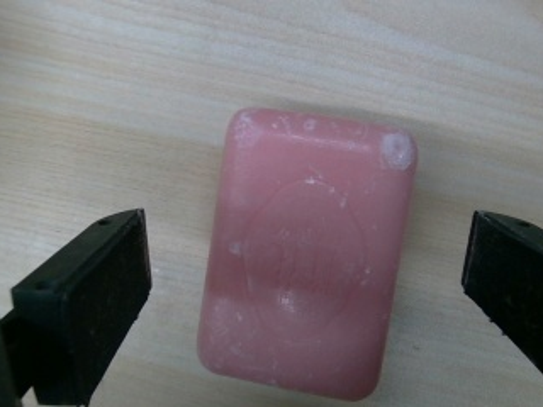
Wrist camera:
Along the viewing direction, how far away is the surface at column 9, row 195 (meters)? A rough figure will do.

I'd say 0.13 m.

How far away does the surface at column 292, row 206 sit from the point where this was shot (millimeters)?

Somewhere near 97 mm.

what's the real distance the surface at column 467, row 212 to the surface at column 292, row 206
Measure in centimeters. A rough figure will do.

6 cm or so.

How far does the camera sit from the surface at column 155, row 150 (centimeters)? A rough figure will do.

It's roughly 13 cm from the lens.

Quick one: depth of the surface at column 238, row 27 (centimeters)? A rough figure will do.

Somewhere near 12 cm.

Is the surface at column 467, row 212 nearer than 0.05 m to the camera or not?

No

